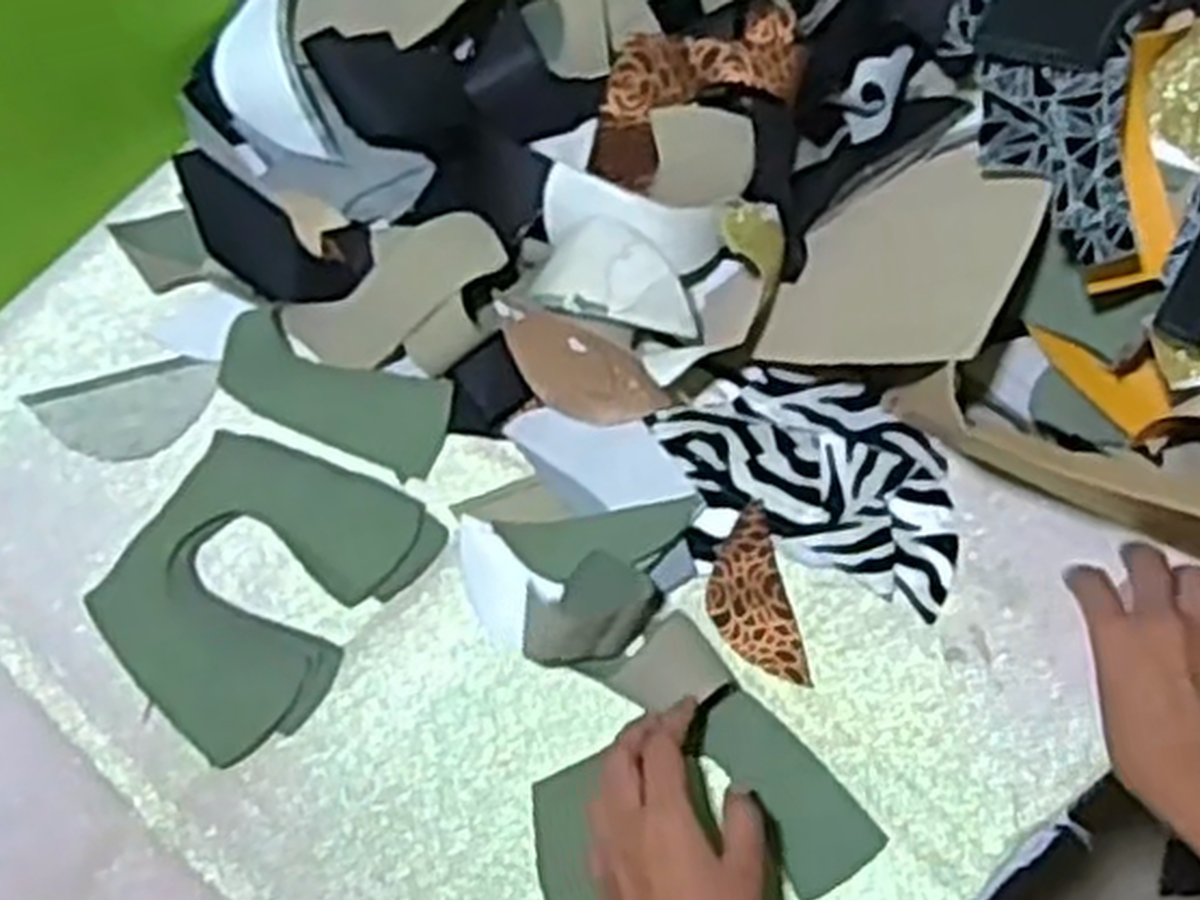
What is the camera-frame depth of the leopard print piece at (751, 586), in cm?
69.1
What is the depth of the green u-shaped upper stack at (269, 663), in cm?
69.8
